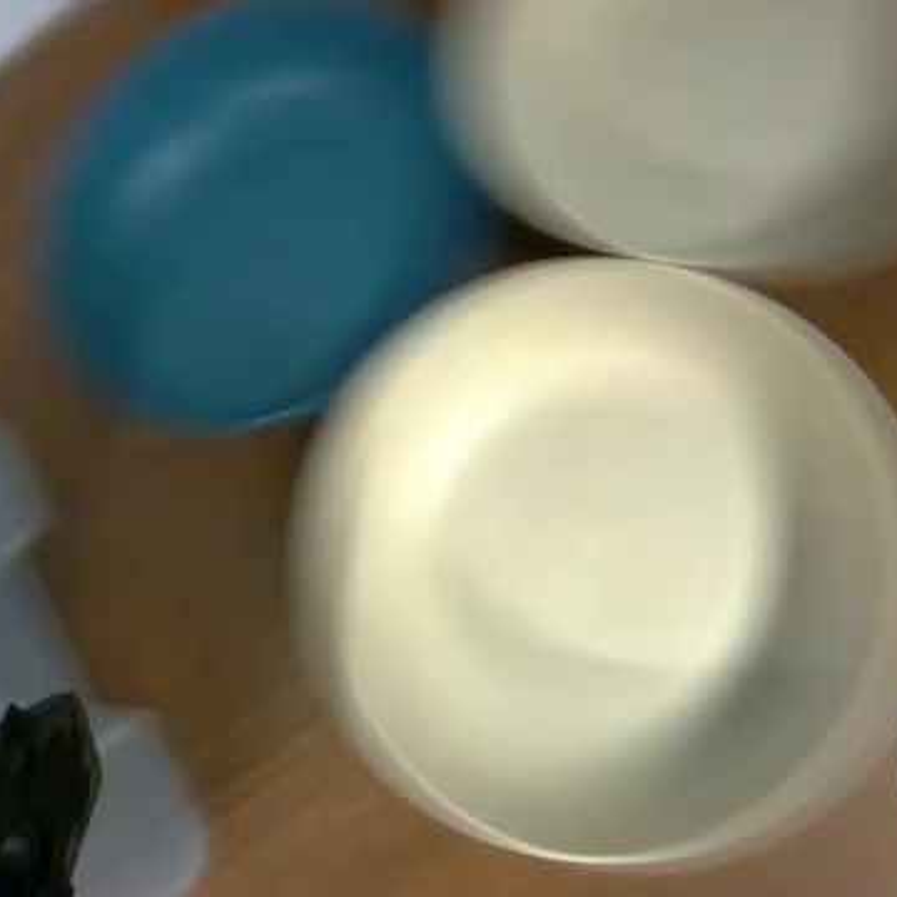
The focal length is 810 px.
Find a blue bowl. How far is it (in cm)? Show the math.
Pixel: (270, 213)
Edge pixels: (50, 298), (445, 140)
Span in the image = sqrt((445 - 50)**2 + (298 - 140)**2) = 425 px
True span ~ 18.8 cm
Distance from the camera = focal length * true span / span in the image = 810 * 18.8 / 425 = 35.8 cm
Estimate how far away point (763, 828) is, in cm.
28.3
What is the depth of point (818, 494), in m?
0.302
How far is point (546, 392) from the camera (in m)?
0.327
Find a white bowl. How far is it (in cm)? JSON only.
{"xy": [619, 526], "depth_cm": 31.8}
